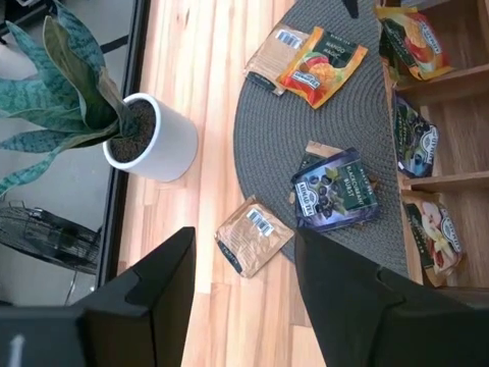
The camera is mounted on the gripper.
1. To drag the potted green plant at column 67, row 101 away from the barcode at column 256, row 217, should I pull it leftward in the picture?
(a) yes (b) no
a
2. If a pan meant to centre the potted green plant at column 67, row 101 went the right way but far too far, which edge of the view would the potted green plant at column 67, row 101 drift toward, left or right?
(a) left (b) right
b
